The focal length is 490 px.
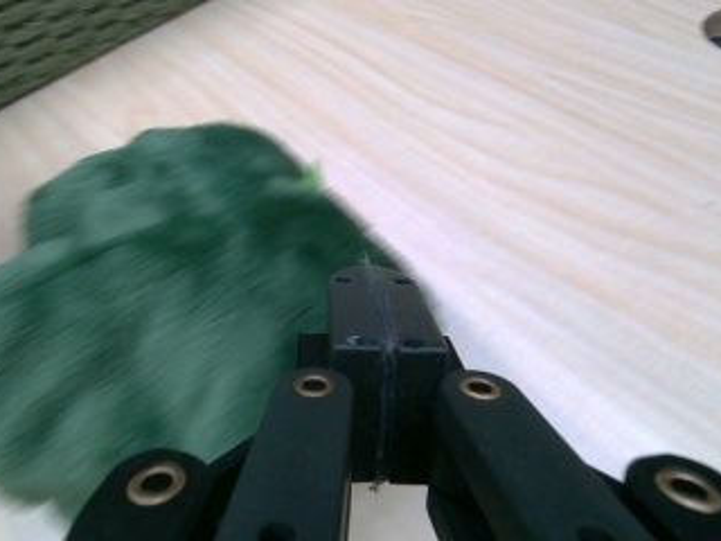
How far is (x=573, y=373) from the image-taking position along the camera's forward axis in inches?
7.23

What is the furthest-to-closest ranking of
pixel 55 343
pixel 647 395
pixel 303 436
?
pixel 647 395 → pixel 55 343 → pixel 303 436

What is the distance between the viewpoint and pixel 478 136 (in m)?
0.252

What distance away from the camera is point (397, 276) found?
108 mm

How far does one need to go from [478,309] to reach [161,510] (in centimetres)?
16.4

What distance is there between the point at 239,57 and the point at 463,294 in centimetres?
21.4

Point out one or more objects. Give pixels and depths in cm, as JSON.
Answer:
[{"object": "blurred plush", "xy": [136, 327], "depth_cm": 11.3}]

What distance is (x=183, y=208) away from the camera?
0.448ft

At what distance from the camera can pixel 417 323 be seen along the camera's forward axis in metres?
0.083

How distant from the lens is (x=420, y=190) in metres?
0.235

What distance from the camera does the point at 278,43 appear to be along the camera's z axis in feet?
1.021

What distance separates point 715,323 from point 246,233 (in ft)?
0.570

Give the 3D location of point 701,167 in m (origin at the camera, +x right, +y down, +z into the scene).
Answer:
(0.152, -0.046, 0.232)

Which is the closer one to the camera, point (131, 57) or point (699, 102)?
point (699, 102)

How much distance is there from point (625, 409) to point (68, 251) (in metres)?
0.182

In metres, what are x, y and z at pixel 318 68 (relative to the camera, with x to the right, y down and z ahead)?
(-0.025, -0.121, 0.293)

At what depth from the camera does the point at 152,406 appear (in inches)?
4.15

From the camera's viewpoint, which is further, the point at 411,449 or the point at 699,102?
the point at 699,102
